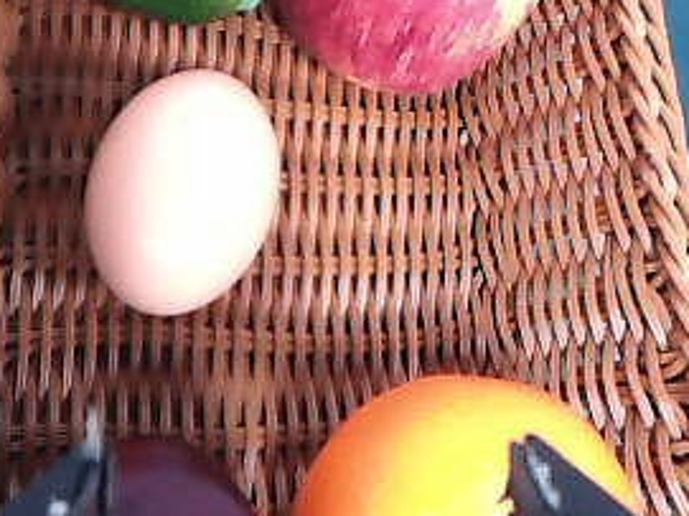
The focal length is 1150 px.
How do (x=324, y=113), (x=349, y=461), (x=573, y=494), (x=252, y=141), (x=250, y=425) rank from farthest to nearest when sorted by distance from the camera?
(x=324, y=113)
(x=250, y=425)
(x=252, y=141)
(x=349, y=461)
(x=573, y=494)

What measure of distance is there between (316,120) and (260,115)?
1.89 inches

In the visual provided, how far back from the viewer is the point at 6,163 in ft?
0.927

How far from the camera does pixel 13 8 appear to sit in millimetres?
295

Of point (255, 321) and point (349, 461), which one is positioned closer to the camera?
point (349, 461)

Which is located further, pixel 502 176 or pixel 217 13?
pixel 502 176

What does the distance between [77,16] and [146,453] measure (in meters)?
0.131

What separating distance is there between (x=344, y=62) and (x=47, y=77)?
77 millimetres

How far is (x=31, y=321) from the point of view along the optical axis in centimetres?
27.7

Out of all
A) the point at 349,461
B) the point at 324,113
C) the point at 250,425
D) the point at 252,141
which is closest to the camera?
the point at 349,461

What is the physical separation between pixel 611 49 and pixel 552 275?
0.204 ft

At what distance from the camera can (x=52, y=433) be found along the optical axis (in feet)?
0.890

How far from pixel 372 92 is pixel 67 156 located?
0.293ft

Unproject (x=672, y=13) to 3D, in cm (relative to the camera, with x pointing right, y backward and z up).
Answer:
(11.1, -39.1, 8.3)

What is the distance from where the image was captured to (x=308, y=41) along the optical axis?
0.989 feet

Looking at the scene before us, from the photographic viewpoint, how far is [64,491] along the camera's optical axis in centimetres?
11.2

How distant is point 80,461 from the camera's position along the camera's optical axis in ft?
0.396

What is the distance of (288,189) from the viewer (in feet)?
1.020

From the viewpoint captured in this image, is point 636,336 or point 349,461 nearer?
point 349,461

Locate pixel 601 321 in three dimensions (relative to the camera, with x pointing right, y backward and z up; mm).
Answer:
(65, -295, -16)

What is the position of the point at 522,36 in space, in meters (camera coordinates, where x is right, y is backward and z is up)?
(0.051, -0.330, 0.064)

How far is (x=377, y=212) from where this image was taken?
320 millimetres

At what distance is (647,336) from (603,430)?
0.026m
